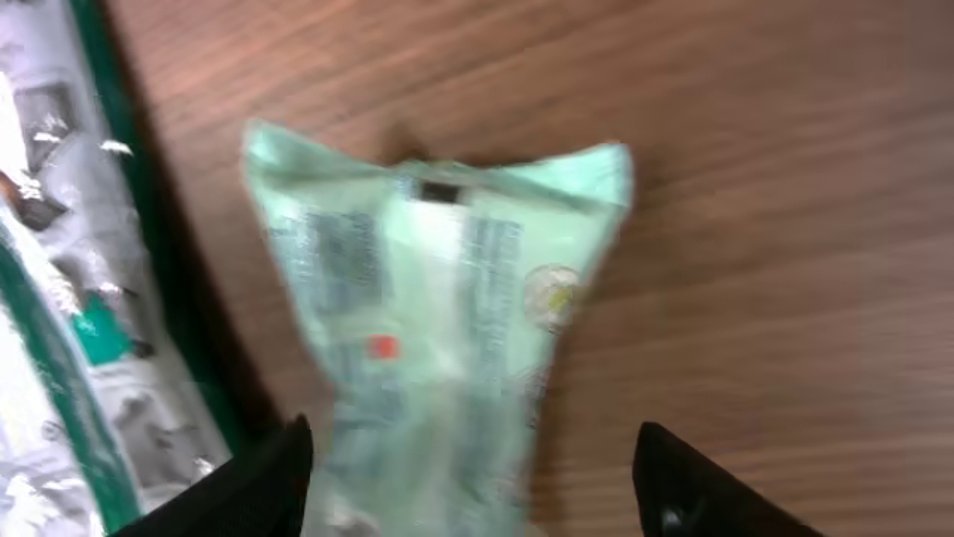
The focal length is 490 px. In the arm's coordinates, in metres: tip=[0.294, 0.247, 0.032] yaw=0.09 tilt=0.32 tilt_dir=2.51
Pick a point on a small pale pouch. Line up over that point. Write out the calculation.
Small pale pouch: pixel (434, 300)
Where the gripper would land: (481, 422)
Error right in the image ~ -0.010 m
Error up in the image ~ 0.026 m
Image right, in the arm's axes = (cos(yaw), sin(yaw)) = (cos(0.09), sin(0.09)) = (0.996, 0.090)
Image up, in the arm's axes = (-sin(yaw), cos(yaw)) = (-0.090, 0.996)
Move = error right * image right + error up * image up = -0.010 * (0.996, 0.090) + 0.026 * (-0.090, 0.996) = (-0.012, 0.025) m
Target = tip + move = (0.294, 0.247) + (-0.012, 0.025) = (0.282, 0.272) m
Length of the move = sqrt((-0.012)**2 + 0.025**2) = 0.028 m
Lined up to begin with (within 0.02 m)? 0.028 >= 0.02, so no
